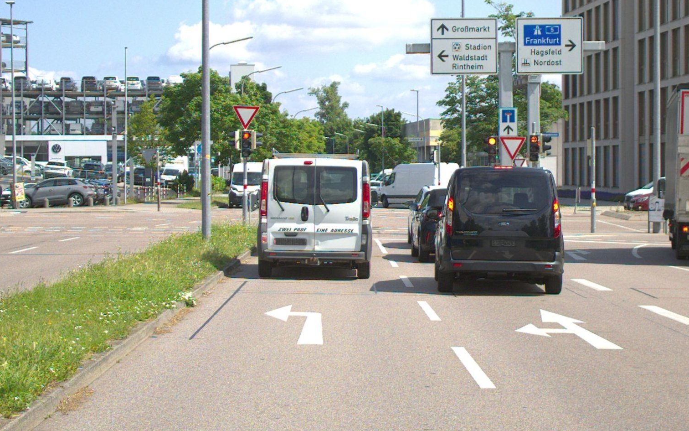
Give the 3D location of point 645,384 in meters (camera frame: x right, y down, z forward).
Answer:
(2.36, 1.32, 12.27)

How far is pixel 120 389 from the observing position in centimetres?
1159

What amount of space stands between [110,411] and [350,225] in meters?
14.8

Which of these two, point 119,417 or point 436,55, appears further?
point 436,55

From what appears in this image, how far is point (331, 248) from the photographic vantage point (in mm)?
25085

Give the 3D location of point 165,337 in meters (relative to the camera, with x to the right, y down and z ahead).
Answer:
(-1.76, 1.19, 15.36)

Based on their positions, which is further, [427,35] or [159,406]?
[427,35]

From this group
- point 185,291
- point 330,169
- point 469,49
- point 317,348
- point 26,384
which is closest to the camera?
point 26,384

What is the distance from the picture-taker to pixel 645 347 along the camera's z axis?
1524 centimetres

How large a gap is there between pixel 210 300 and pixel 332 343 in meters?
5.01

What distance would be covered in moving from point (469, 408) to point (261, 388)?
5.79ft

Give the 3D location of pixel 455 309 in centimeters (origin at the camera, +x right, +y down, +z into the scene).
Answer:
(142, 119, 1988)

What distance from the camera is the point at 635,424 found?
33.2ft

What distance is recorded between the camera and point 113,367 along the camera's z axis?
12.1 metres

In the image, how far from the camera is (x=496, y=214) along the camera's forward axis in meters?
22.1

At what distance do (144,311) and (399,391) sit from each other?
4792mm

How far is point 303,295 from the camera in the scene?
853 inches

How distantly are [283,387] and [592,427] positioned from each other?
2.65m

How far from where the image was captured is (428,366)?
1329 cm

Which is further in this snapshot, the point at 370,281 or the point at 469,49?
the point at 469,49

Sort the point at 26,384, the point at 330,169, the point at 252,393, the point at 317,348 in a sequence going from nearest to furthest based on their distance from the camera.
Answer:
the point at 26,384 < the point at 252,393 < the point at 317,348 < the point at 330,169

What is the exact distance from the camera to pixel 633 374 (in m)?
13.0

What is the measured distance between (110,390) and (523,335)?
6.22 meters
